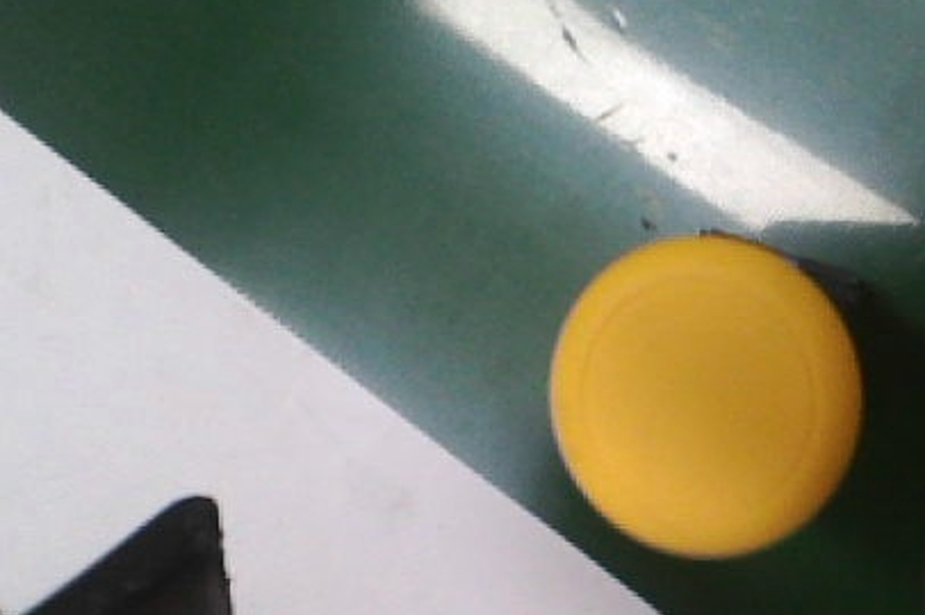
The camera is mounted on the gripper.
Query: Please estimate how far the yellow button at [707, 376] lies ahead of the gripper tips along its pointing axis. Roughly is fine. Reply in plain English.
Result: Projected onto the approach axis, the distance from the fingertips to the yellow button at [707, 376] comes to 0.02m.
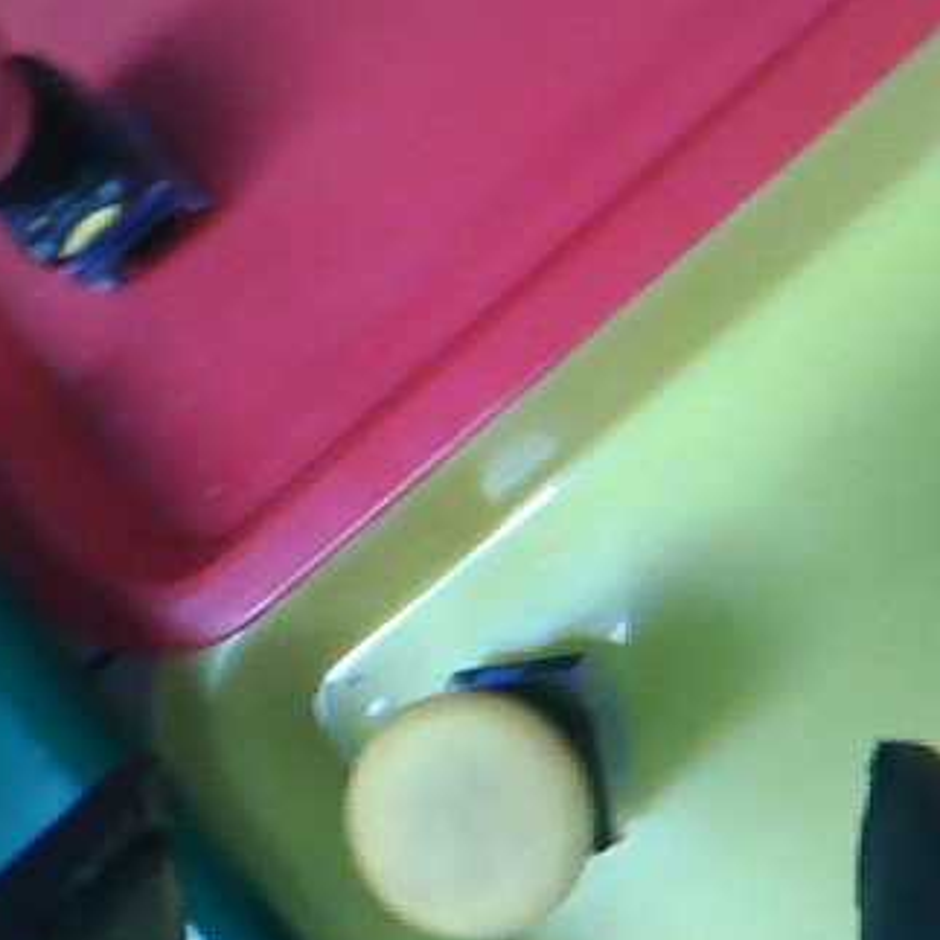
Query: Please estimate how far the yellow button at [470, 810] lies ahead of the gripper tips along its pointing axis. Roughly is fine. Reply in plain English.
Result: Projected onto the approach axis, the distance from the fingertips to the yellow button at [470, 810] comes to 0.09m.
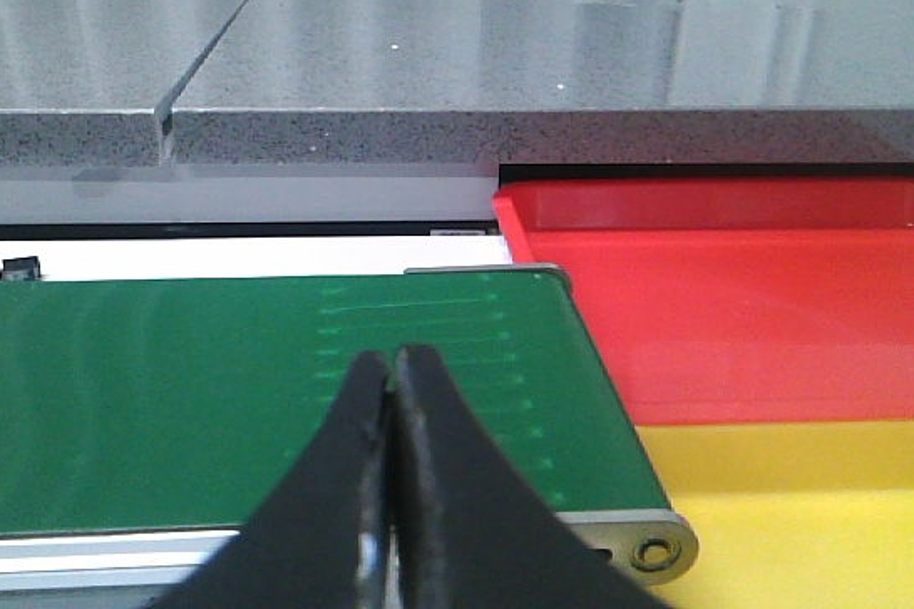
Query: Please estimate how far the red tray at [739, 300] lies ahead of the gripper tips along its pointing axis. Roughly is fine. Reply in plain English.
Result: Projected onto the approach axis, the distance from the fingertips to the red tray at [739, 300] comes to 0.34m.
